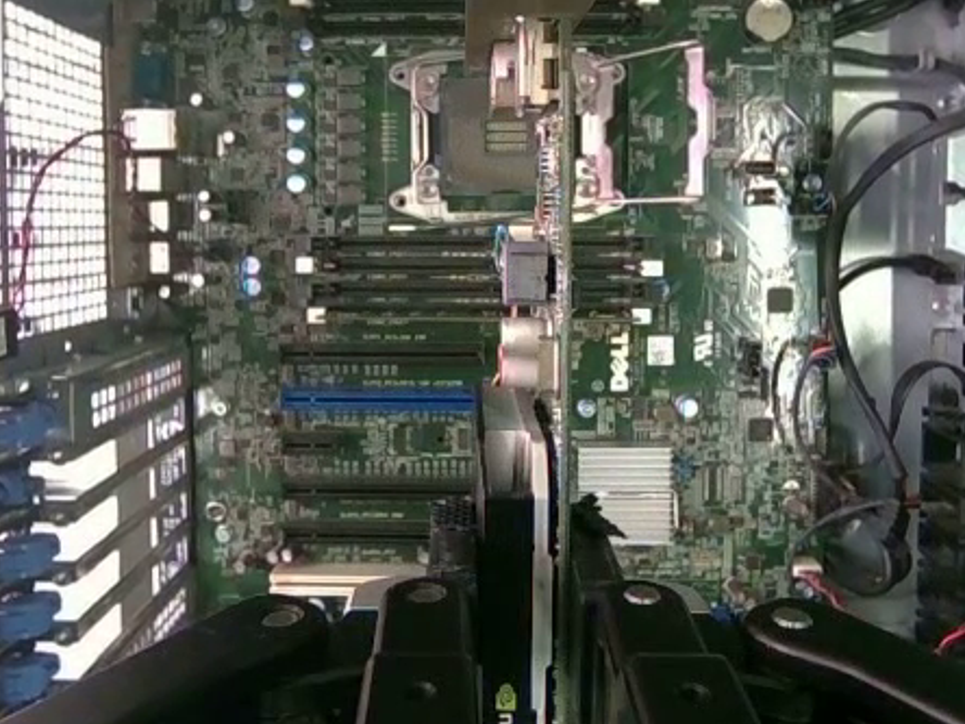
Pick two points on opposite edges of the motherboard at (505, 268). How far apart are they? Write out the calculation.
True size ≈ 28.9 cm
Edges: (156, 270), (816, 267)
Size in the image = √((816 - 156)² + (270 - 267)²) = 660 px
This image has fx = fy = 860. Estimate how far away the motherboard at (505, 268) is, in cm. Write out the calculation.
Depth = focal length · true size / size in the image = 860 · 28.9 / 660 = 37.7 cm
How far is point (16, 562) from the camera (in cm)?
26.7
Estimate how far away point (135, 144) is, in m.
0.35
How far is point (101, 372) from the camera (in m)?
0.30
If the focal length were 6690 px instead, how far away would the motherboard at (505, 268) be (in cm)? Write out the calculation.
Depth = focal length · true size / size in the image = 6690 · 28.9 / 660 = 292.9 cm
